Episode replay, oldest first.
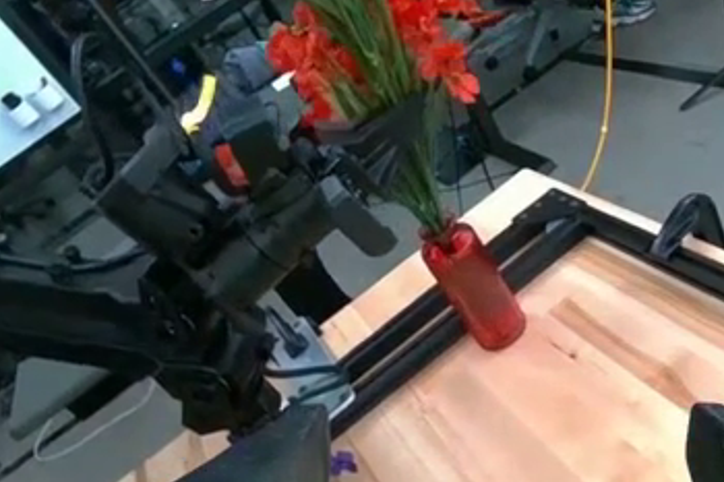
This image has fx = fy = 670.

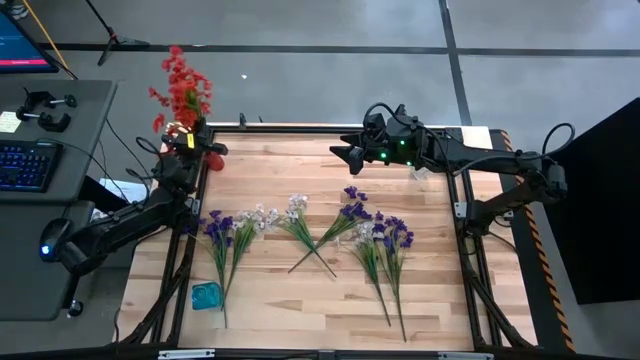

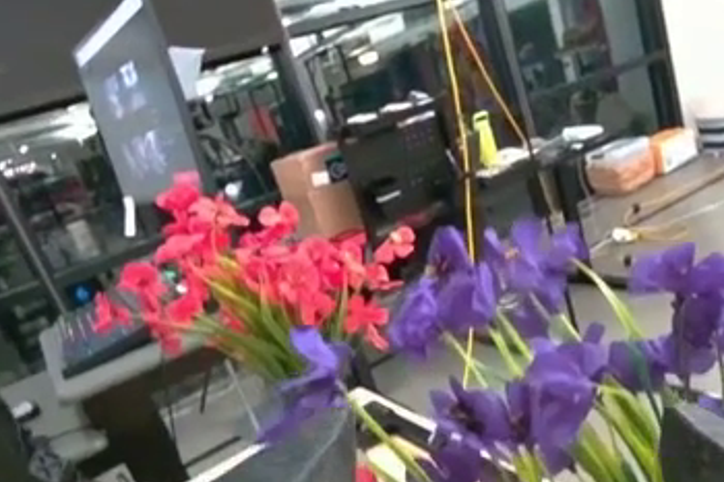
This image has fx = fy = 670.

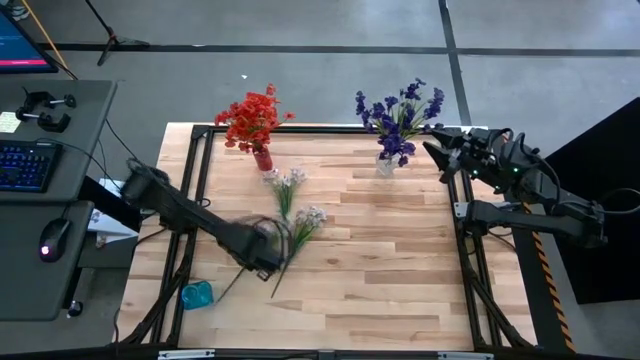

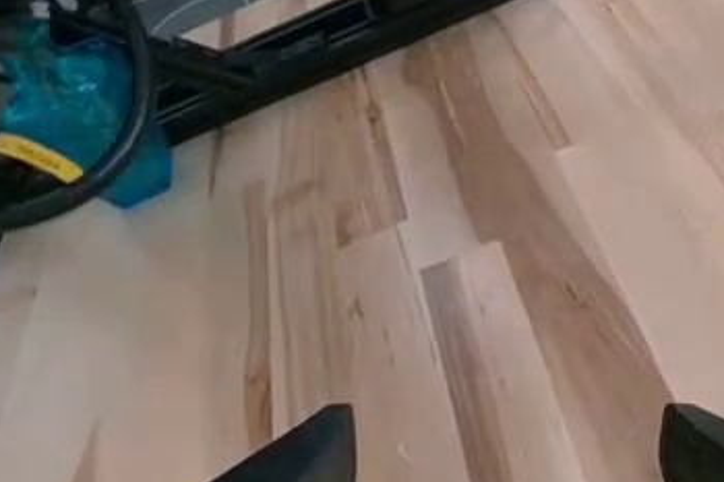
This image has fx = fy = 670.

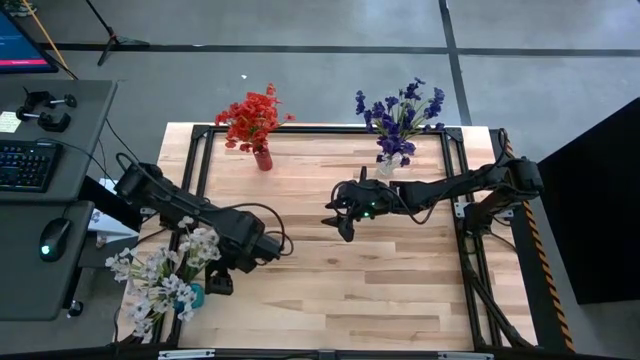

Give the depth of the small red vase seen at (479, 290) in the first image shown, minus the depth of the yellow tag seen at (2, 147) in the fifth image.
13.9 cm
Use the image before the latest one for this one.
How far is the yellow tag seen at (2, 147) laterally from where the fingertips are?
Left 29.5 cm
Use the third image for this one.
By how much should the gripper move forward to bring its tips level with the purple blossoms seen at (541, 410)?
8.7 cm
